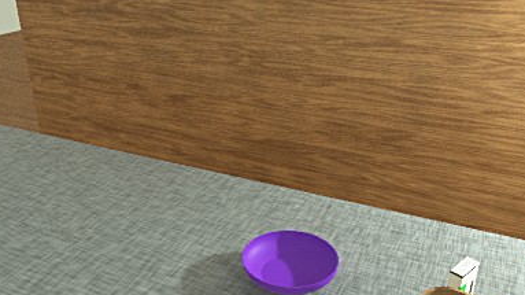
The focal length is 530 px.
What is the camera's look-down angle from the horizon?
24°.
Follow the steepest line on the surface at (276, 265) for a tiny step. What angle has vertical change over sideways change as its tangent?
1°.
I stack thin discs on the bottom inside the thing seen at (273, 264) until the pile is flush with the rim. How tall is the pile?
0.025 meters.
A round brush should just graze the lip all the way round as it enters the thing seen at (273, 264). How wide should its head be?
0.117 meters.
